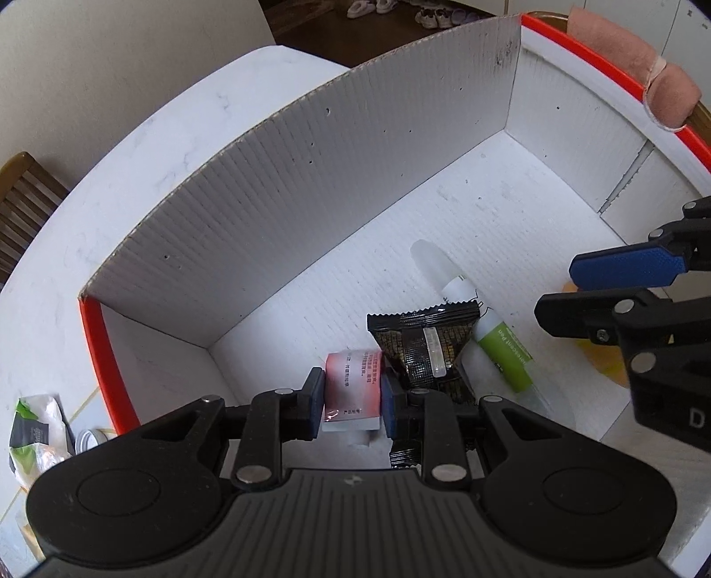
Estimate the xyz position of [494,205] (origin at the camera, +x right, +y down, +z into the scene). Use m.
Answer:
(0.093, -0.060, 0.199)

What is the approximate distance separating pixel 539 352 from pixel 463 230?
8.8 cm

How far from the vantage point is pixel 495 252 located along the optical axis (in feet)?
0.620

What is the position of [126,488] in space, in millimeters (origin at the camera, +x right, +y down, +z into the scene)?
(-45, 38, 47)

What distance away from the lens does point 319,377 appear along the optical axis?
13.5 cm

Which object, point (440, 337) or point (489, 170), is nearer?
point (440, 337)

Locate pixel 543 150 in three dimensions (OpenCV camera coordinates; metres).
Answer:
(0.138, -0.106, 0.195)

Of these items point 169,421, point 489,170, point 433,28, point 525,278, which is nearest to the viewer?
point 169,421

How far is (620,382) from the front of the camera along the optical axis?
5.19 inches

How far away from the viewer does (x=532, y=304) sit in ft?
0.573

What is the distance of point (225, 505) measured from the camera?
1.97 inches

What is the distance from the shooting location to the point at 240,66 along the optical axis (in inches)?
12.55

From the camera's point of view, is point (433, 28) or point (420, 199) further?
point (433, 28)

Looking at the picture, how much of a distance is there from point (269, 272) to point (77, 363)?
222 millimetres

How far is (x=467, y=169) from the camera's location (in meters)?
0.210

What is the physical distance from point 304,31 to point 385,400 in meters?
2.356

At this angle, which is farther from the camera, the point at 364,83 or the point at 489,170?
the point at 489,170

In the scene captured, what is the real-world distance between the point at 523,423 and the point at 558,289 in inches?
5.06

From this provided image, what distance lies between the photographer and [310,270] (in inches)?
8.06

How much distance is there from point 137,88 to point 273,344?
1.047 metres

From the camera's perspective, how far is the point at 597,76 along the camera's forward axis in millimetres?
111

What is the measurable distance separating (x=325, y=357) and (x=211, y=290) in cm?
7.3

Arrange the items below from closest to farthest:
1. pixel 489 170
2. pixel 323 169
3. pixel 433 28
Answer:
pixel 323 169 < pixel 489 170 < pixel 433 28
